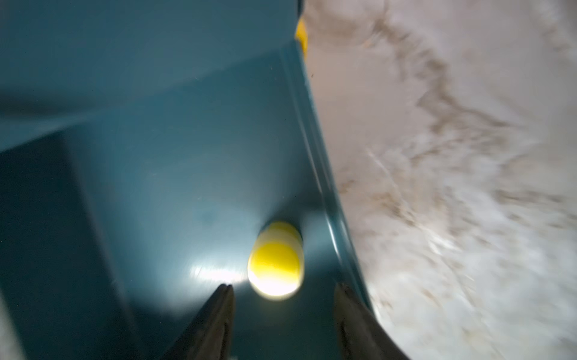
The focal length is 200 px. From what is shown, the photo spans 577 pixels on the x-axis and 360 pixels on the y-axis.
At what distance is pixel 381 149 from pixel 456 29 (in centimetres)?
8.8

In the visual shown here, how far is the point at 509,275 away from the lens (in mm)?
142

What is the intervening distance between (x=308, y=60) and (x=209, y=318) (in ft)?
0.494

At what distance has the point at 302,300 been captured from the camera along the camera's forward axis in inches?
6.04

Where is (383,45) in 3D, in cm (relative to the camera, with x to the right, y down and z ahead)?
(6.9, -8.6, 14.0)

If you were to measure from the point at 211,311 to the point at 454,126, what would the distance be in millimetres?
177

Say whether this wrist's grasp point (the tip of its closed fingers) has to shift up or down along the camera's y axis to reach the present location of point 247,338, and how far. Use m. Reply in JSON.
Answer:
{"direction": "down", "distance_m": 0.067}

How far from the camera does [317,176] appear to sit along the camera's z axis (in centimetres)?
14.6

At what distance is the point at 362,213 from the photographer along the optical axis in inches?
5.79

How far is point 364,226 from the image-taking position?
0.148 metres

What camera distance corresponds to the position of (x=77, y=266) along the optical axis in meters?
0.141

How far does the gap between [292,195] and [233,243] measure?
0.190 ft

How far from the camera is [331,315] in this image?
0.152 metres

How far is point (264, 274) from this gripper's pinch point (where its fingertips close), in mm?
25

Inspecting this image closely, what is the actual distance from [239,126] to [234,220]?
66mm

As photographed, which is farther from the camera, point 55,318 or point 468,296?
point 468,296

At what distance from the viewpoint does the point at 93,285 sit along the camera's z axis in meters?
0.147

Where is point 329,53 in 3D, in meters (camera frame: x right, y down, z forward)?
(0.032, -0.083, 0.143)

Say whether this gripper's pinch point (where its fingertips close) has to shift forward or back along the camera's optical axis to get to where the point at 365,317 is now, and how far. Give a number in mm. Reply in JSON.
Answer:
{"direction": "back", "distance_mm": 25}

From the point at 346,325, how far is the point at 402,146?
11.4 cm

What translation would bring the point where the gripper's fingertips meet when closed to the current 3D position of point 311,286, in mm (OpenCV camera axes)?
(20, 25, 57)

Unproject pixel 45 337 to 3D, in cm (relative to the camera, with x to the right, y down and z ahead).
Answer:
(-13.8, 8.6, 11.7)

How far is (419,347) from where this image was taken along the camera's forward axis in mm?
149
